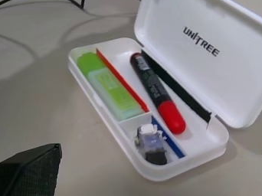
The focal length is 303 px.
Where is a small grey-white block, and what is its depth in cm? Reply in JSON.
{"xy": [152, 142], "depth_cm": 26.8}
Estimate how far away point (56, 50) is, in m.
0.39
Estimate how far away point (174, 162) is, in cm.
24.1
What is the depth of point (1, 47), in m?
0.39
